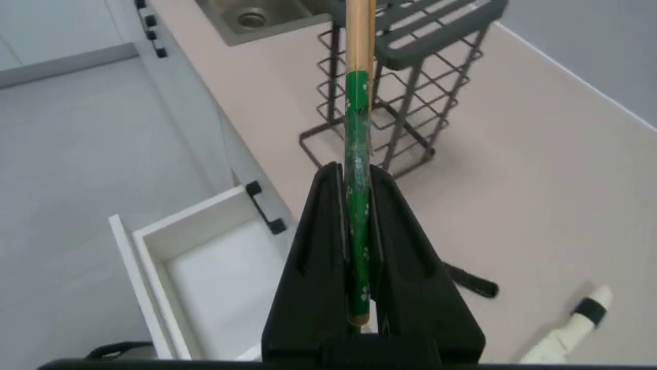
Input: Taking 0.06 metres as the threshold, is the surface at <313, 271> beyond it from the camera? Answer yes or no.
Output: yes
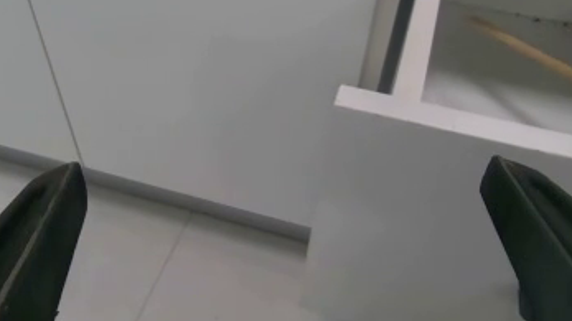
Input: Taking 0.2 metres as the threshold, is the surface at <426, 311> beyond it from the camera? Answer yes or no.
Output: yes
